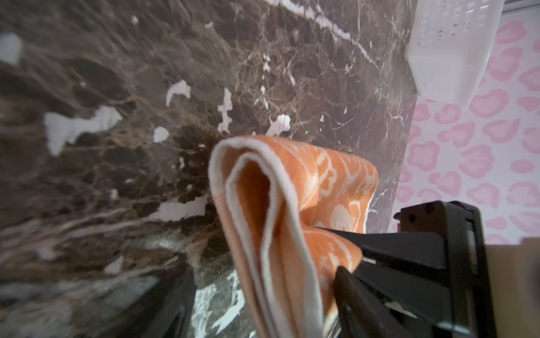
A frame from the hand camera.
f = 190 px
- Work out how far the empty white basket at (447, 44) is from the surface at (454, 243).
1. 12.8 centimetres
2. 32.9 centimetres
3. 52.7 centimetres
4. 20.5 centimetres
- 2
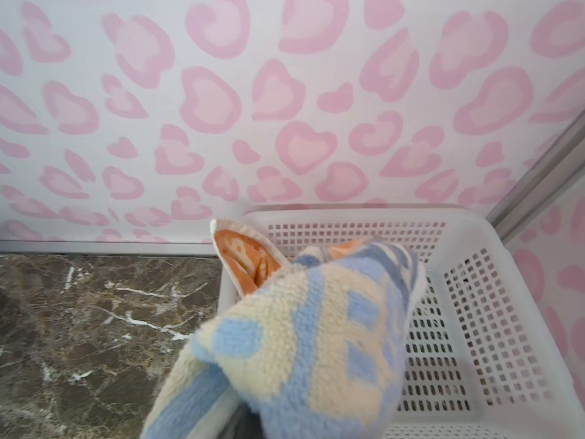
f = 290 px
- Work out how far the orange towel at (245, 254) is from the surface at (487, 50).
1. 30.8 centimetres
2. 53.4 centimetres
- 1
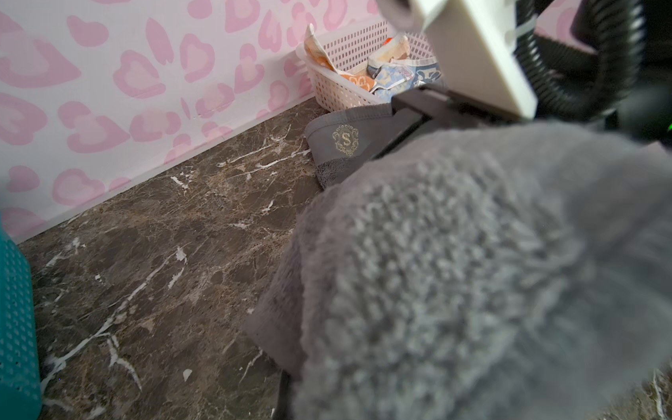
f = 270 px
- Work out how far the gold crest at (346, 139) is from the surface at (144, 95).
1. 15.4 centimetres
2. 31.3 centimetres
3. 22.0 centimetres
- 2
